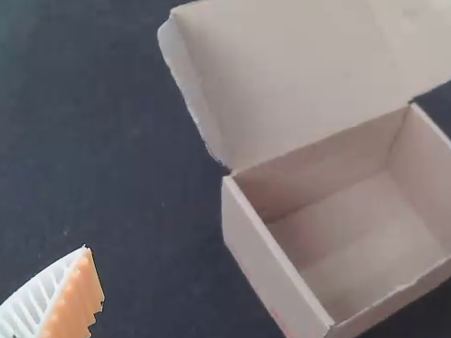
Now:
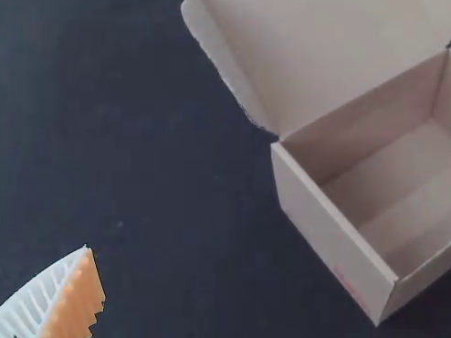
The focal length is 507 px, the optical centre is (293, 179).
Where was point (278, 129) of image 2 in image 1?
[234, 163]
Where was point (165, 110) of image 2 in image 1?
[124, 129]
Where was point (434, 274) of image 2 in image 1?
[369, 323]
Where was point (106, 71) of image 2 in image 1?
[72, 81]
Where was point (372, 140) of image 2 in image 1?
[322, 185]
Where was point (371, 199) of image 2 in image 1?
[314, 243]
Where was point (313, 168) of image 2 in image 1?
[261, 206]
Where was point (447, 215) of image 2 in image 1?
[388, 267]
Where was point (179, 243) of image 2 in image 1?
[122, 262]
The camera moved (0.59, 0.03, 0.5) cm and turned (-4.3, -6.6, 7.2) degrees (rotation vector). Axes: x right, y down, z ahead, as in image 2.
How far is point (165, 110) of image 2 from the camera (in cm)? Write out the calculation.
In image 1: (124, 129)
Lens distortion: too large to triangulate
Depth by eye ≈ 47.0 cm
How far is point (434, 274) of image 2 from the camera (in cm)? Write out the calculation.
In image 1: (369, 323)
Lens distortion: too large to triangulate
Depth by eye ≈ 34.1 cm
